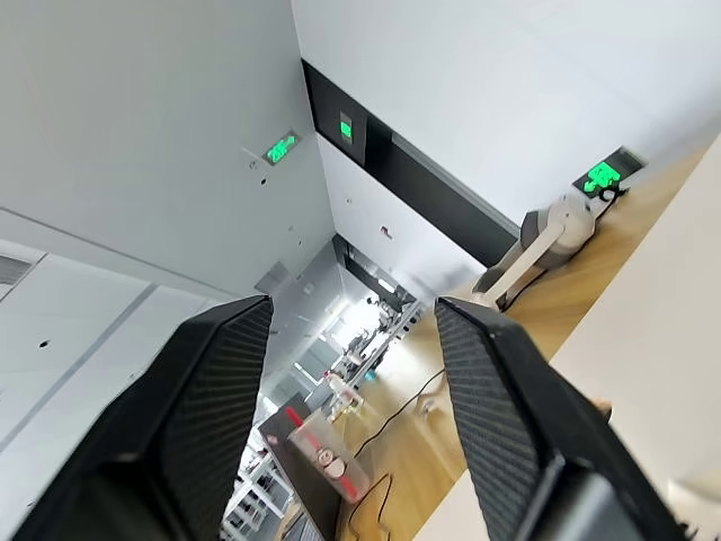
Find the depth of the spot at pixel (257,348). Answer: 0.091 metres
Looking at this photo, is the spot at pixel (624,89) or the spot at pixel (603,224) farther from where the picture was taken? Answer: The spot at pixel (624,89)
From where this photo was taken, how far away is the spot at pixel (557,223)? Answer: 0.638 metres
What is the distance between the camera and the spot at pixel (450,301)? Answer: 0.092 metres
